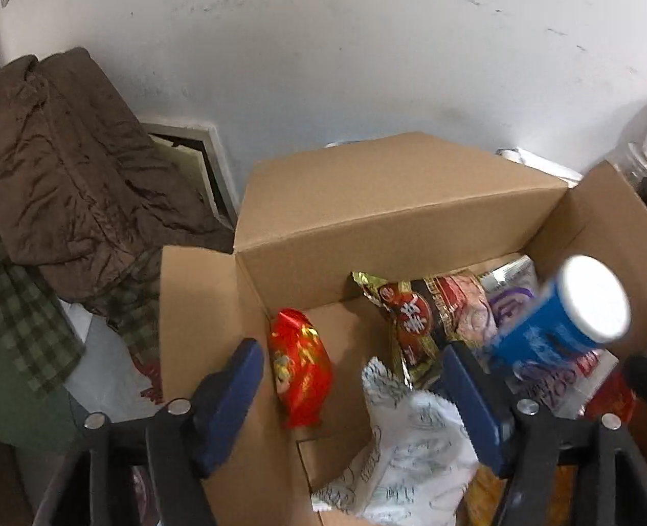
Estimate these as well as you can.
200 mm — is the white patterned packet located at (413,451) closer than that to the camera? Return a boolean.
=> true
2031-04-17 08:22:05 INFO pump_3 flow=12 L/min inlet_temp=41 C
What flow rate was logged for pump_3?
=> 12 L/min
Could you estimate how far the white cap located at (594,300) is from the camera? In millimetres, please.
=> 62 mm
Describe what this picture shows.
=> A two-fingered gripper reaches over an open cardboard box holding colourful packets and a blue container with a white lid, with a brown quilted fabric item to the left and a pale wall behind.
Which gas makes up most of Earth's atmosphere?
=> Nitrogen
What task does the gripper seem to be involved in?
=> Picking or packing packaged items in a box
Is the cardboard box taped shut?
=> No, it's open.
